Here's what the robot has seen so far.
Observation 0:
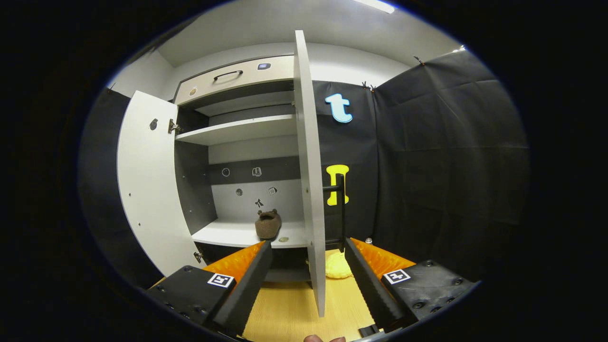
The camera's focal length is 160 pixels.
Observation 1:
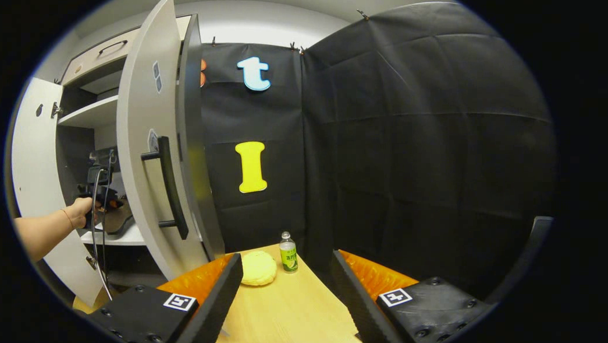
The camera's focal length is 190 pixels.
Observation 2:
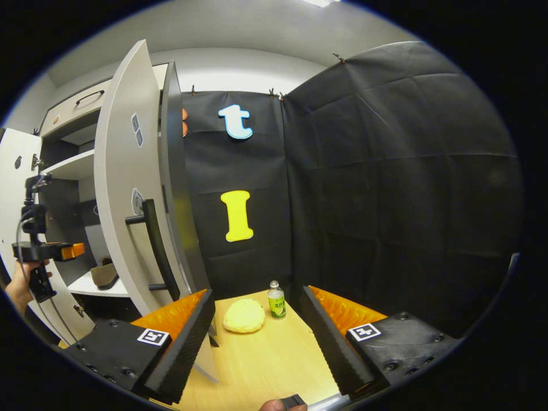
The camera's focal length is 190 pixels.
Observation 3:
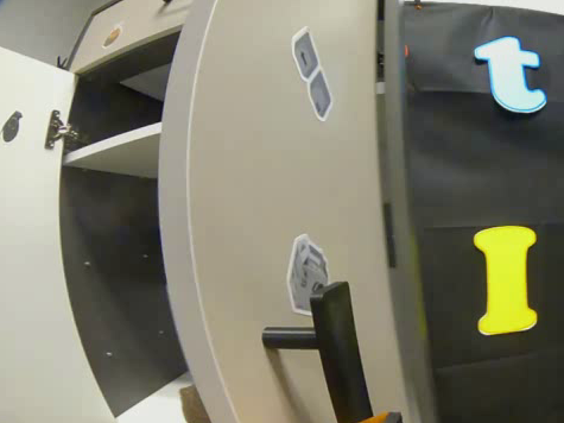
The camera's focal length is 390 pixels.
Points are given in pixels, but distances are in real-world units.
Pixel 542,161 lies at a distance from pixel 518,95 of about 22.2 cm.
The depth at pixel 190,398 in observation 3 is 47.1 cm.
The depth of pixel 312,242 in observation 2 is 102.8 cm.
